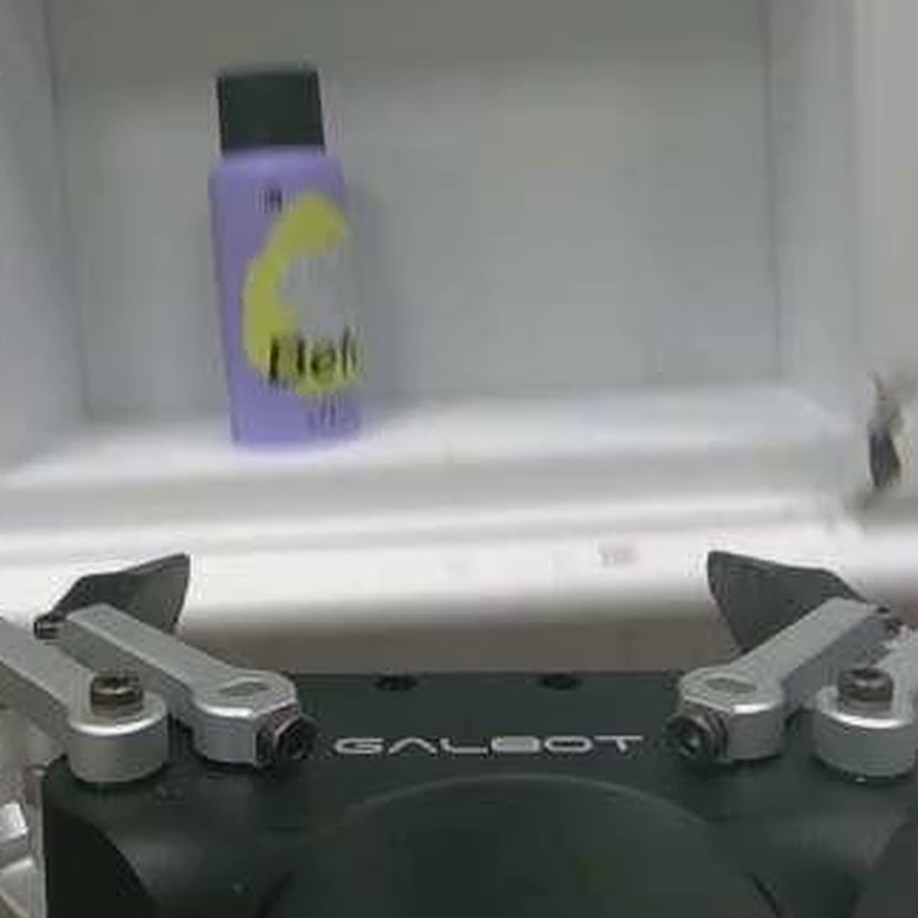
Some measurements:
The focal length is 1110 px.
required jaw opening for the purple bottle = 4.2 centimetres.
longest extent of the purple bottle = 12.0 centimetres.
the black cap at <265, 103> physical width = 3.2 centimetres.
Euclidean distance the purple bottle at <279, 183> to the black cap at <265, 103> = 2.6 centimetres.
